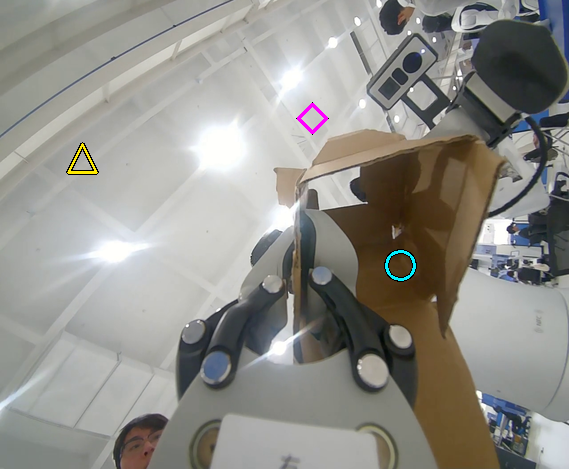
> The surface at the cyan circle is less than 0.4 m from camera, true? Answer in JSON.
{"estimate": true}
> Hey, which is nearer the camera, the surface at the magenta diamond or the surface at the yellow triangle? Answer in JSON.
{"estimate": "surface at the yellow triangle"}
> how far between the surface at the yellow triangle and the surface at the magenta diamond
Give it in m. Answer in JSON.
{"estimate_m": 4.13}
